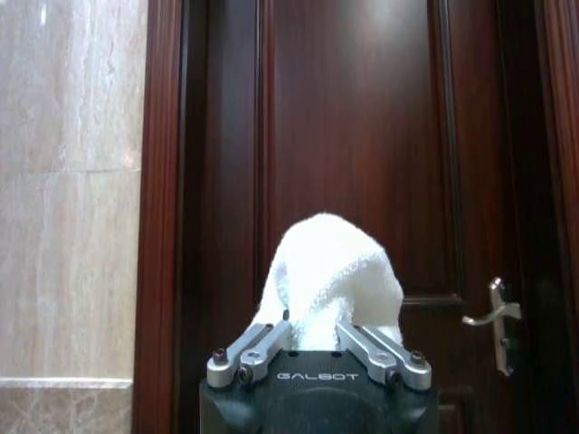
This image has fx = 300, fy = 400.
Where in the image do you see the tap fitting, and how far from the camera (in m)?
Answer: Can't see any tap fitting.
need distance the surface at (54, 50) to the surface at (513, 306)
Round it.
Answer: 1.02 m.
